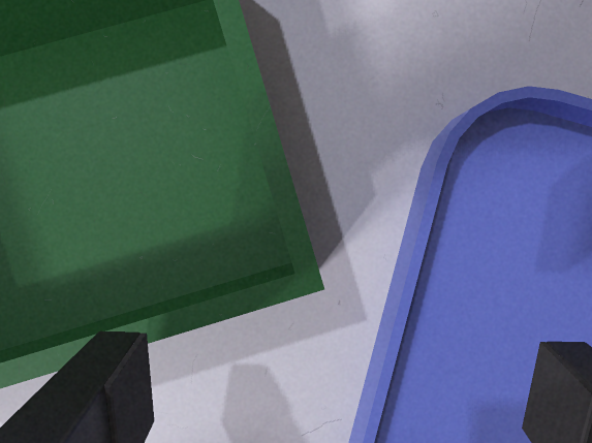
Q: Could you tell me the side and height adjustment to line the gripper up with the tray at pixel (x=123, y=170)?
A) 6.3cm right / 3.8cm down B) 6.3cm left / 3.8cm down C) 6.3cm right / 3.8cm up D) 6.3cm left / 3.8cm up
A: D
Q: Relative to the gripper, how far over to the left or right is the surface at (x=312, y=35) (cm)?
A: 0.5cm left
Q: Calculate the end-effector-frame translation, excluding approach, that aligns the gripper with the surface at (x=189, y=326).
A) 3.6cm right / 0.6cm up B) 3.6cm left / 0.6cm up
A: B
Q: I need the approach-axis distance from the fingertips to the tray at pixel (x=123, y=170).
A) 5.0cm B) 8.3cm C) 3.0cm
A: A
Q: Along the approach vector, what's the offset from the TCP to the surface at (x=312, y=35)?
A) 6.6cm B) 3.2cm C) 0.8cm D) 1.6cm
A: A
